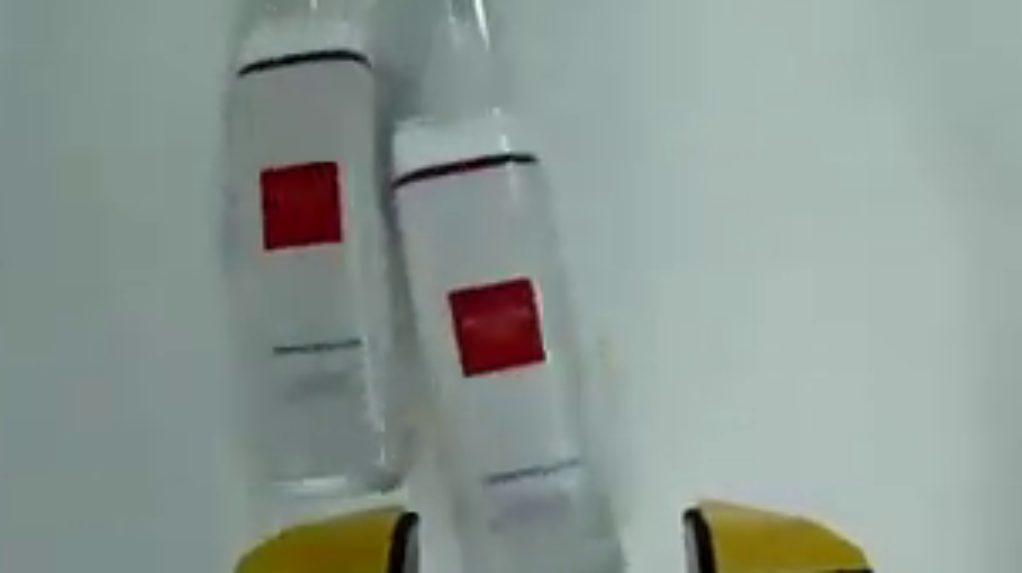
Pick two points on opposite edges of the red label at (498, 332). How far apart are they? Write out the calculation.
Actual size ~ 1.5 cm
Edge pixels: (489, 284), (506, 370)
Size in the image = sqrt((506 - 489)**2 + (370 - 284)**2) = 88 px
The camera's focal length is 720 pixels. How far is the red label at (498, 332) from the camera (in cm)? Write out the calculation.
Distance from the camera = focal length * actual size / size in the image = 720 * 1.5 / 88 = 12.3 cm
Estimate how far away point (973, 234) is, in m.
0.16
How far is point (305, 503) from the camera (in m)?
0.13
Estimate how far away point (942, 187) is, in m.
0.17
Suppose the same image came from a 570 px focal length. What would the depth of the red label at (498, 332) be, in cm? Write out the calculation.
Distance from the camera = focal length * actual size / size in the image = 570 * 1.5 / 88 = 9.7 cm
